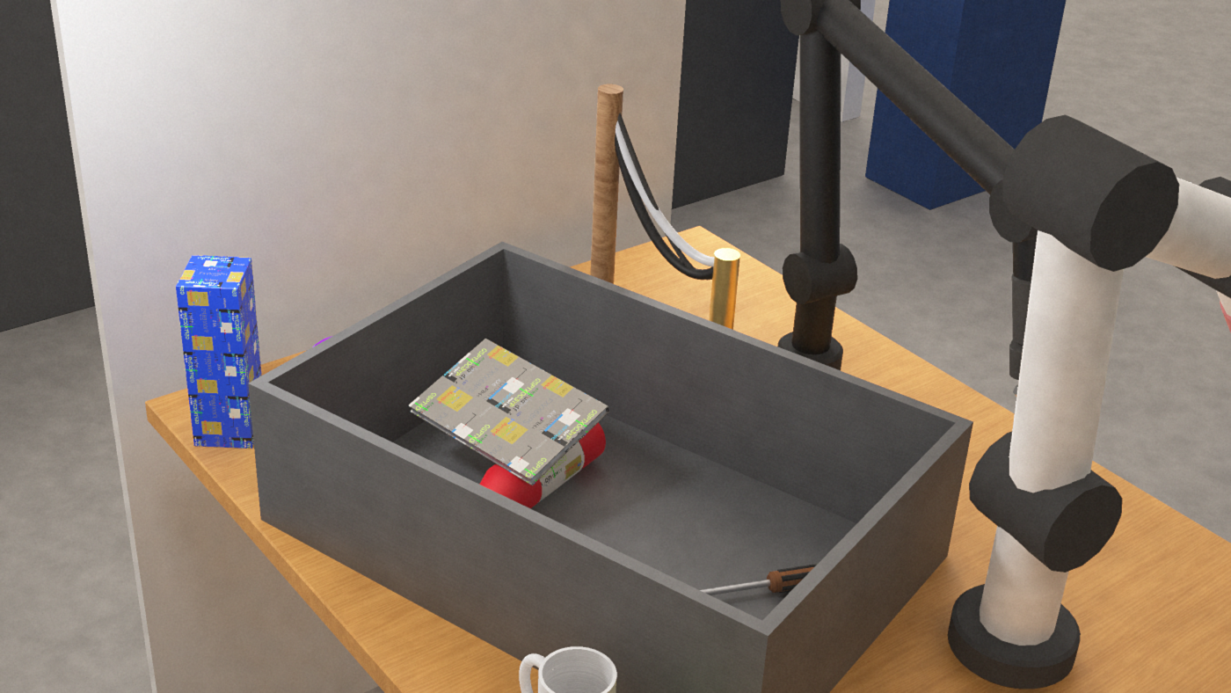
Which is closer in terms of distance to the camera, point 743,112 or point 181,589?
point 181,589

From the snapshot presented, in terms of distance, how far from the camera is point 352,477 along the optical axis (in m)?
1.519

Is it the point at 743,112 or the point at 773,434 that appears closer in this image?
the point at 773,434

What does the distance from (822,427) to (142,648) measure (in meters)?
1.309

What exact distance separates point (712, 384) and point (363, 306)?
1.853ft

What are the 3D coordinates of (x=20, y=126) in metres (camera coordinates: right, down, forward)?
(-1.166, -0.432, 3.073)

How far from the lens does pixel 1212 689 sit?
1.487m

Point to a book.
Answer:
[509, 411]

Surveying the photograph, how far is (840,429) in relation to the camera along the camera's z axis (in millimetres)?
1641

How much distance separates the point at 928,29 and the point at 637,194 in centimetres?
215.1

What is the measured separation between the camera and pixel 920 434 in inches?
62.35

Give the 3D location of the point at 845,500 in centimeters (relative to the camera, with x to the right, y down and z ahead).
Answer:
(24.6, 16.5, 167.7)

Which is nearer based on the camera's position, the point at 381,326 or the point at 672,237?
the point at 381,326

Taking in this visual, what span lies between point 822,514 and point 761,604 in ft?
0.563

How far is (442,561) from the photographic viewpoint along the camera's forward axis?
1488 millimetres

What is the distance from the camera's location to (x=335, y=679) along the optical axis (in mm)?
2344

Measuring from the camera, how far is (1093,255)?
121.6 cm

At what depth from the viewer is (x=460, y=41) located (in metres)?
1.973
